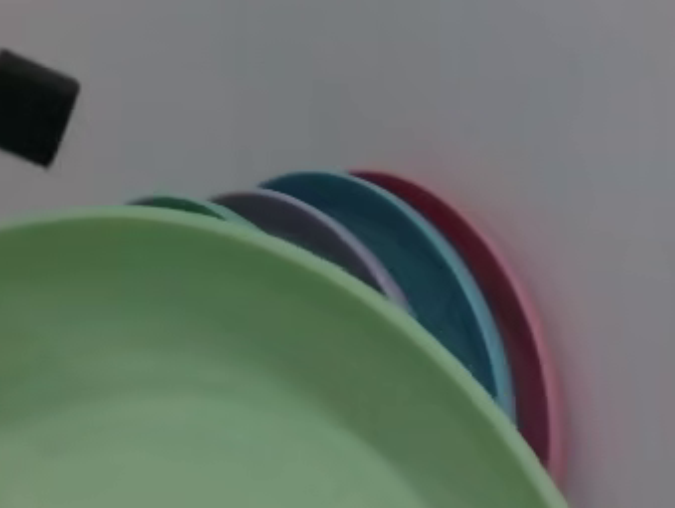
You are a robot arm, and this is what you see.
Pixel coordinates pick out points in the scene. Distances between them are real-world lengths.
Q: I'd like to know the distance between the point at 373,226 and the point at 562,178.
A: 7.4 cm
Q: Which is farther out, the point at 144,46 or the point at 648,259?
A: The point at 144,46
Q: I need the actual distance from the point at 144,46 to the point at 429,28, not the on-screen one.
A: 16.3 cm
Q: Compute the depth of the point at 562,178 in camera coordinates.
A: 44.5 cm
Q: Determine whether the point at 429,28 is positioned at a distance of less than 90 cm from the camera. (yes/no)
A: Yes
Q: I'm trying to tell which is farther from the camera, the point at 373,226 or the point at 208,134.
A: The point at 208,134
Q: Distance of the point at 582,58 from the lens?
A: 43.2 cm
